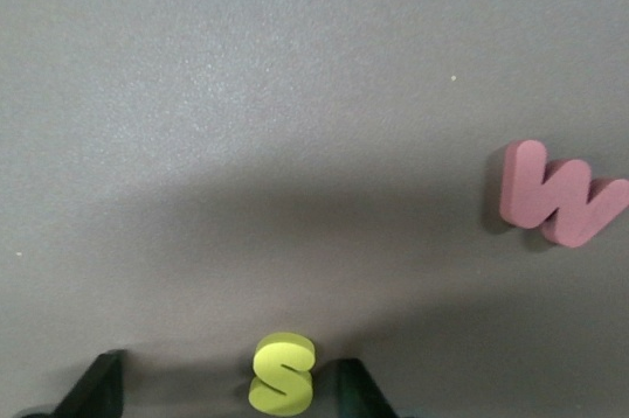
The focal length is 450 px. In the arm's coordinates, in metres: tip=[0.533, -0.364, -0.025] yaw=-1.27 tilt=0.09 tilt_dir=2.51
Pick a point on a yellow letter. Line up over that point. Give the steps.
Yellow letter: at (284, 354)
Where the gripper would land: (230, 370)
Offset right in the image ≈ 0.020 m
Offset up in the image ≈ 0.016 m
Image right, in the arm's axes = (cos(yaw), sin(yaw)) = (cos(-1.27), sin(-1.27)) = (0.296, -0.955)
Image up, in the arm's axes = (-sin(yaw), cos(yaw)) = (0.955, 0.296)
Move = offset right × image right + offset up × image up = 0.020 × (0.296, -0.955) + 0.016 × (0.955, 0.296) = (0.021, -0.014) m
Goal = tip + move = (0.533, -0.364) + (0.021, -0.014) = (0.554, -0.378) m
Distance to move = √(0.021² + (-0.014)²) = 0.025 m
Lined up before moving (within 0.02 m)? 0.025 ≥ 0.02, so no
